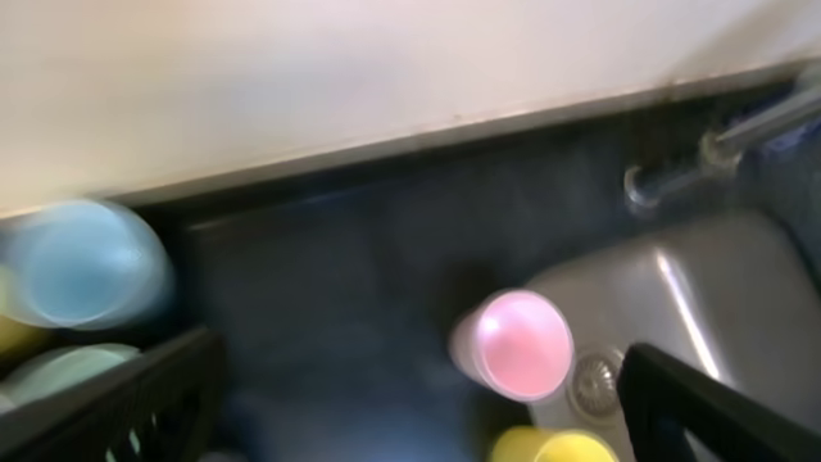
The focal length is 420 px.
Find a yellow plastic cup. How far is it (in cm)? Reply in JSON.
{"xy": [552, 440], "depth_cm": 29.0}
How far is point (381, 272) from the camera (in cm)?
35.7
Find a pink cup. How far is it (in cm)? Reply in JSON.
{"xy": [511, 339], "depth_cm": 31.4}
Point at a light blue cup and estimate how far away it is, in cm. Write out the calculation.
Position in the image: (86, 254)
Endpoints: (88, 329), (91, 202)
Apparent size = sqrt((91 - 88)^2 + (329 - 202)^2) = 127 px
Actual size: about 7.7 cm
Distance from the camera = focal length * actual size / apparent size = 420 * 7.7 / 127 = 25.5 cm
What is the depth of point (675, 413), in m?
0.078
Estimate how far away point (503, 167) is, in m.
0.420
